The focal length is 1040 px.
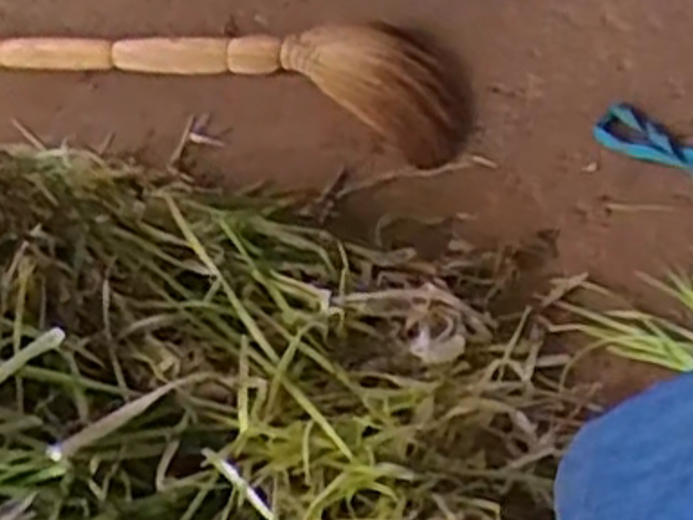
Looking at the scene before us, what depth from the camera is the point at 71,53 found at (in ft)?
4.701

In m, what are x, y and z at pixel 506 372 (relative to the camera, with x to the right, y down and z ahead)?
(0.145, 0.102, 0.941)

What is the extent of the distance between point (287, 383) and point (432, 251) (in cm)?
33.6

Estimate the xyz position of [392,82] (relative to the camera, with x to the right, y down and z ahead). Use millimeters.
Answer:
(56, -217, 1271)

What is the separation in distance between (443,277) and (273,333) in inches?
8.70

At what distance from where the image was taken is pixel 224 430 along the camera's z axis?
2.590ft

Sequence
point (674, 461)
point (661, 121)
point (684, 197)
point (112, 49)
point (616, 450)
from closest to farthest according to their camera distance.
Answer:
point (674, 461) < point (616, 450) < point (684, 197) < point (661, 121) < point (112, 49)

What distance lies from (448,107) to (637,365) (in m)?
0.438

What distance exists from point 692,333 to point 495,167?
0.327 m

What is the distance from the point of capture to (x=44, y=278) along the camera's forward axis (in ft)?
2.788

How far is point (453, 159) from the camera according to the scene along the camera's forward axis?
47.84 inches

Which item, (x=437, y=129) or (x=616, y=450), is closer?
(x=616, y=450)

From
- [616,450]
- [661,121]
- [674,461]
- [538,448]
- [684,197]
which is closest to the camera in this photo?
[674,461]

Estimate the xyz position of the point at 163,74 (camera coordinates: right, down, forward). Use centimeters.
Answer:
(-24.3, -24.7, 141.9)

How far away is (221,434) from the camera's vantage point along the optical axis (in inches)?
31.01

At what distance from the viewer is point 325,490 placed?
30.22 inches

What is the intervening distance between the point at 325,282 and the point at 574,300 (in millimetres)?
256

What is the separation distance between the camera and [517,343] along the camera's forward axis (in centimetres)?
98.2

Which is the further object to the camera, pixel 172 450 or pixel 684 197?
pixel 684 197

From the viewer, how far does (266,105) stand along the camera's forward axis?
4.548 ft

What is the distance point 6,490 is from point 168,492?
0.357 feet

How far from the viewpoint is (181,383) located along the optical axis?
805 mm
